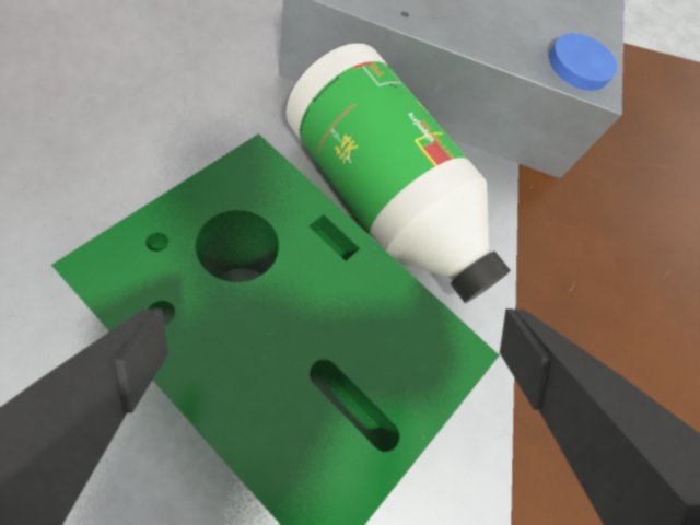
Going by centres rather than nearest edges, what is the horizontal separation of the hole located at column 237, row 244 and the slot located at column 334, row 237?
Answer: ~4.3 cm
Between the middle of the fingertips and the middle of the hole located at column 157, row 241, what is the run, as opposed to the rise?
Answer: ~8.7 cm
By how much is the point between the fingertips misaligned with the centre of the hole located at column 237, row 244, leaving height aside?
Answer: ~6.5 cm
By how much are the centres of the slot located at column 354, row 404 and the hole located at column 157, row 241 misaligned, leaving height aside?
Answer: ~10.6 cm
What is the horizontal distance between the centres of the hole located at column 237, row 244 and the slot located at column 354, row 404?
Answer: ~8.4 cm
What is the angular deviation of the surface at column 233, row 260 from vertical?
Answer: ~0 deg
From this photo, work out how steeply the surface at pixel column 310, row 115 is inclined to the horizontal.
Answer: ~67 deg
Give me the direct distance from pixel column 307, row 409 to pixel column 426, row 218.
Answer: ~10.9 cm
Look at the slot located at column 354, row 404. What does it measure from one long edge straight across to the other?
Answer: ~1.2 cm
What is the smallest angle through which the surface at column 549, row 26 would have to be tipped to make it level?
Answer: ~0 deg
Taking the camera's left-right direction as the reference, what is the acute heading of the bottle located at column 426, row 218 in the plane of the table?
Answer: ~56 deg
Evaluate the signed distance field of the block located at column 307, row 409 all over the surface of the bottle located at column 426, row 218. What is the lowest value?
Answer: ~1.8 cm
